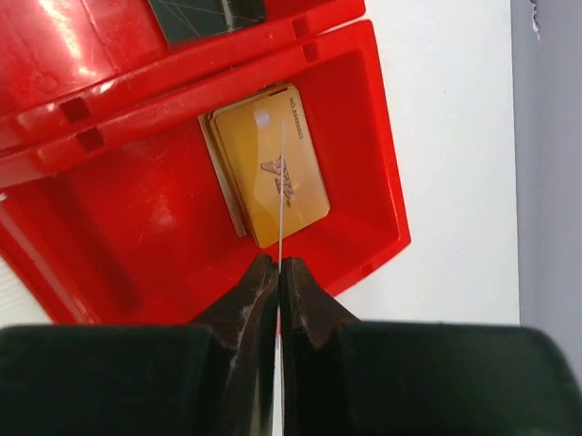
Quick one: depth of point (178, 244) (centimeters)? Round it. 22 centimeters
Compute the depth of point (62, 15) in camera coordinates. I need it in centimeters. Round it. 16 centimeters
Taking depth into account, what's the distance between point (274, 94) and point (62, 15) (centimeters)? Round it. 11 centimeters
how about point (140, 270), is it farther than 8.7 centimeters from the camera yes
